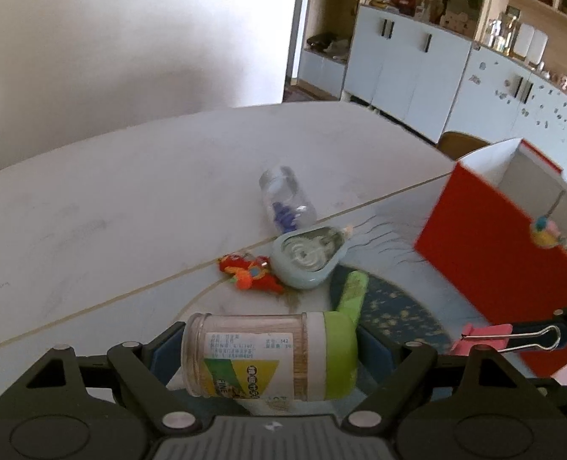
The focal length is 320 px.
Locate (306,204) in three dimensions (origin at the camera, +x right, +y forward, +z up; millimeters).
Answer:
(24, 324, 26)

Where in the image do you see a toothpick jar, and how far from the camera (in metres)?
(263, 360), 0.122 metres

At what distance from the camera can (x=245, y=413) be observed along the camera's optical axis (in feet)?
0.58

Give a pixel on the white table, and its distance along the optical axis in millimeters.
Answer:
(85, 223), 271 millimeters

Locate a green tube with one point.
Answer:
[352, 293]

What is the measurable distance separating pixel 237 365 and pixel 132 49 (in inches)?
40.32

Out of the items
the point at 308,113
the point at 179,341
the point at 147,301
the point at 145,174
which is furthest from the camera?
the point at 308,113

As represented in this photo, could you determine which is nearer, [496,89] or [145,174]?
[145,174]

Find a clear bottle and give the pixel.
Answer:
(286, 200)

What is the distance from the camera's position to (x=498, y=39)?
132.6 centimetres

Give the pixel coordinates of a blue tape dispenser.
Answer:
(308, 259)

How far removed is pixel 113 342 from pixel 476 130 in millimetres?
2049

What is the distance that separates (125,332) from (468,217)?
28.8cm

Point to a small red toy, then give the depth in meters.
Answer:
(248,272), 0.241 meters

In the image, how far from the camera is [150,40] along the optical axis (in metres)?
0.81

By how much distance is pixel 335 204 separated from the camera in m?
0.34

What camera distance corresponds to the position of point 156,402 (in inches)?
2.44

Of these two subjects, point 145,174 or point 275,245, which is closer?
point 275,245

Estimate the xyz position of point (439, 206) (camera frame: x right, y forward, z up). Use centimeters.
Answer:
(14.0, 26.2, 2.3)

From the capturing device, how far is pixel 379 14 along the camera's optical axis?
181.3 cm

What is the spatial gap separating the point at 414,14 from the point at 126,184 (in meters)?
2.49

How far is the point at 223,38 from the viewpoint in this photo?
0.95m

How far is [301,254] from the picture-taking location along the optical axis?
252 mm
